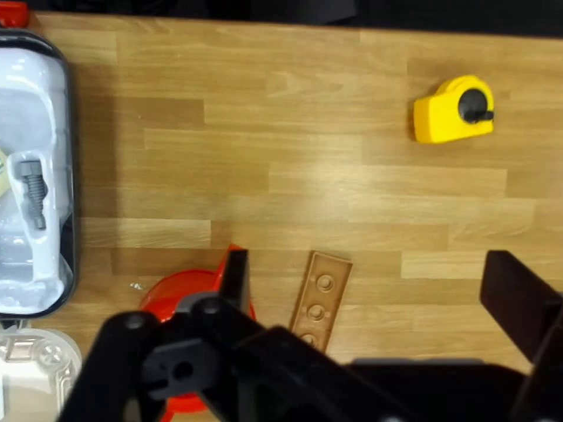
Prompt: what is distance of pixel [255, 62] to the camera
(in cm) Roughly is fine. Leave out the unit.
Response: 39

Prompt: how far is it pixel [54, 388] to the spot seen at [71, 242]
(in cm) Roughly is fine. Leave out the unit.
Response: 16

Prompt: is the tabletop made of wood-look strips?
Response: Yes, it is.

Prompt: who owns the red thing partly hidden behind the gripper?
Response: The photo can't tell me who owns it.

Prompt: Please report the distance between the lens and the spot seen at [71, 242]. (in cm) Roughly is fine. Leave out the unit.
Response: 36

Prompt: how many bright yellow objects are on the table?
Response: There is one bright yellow object on the table.

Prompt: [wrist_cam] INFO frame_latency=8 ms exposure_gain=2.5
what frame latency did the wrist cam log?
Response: The logged frame latency is 8 ms.

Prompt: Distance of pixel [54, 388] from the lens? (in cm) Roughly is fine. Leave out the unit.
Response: 42

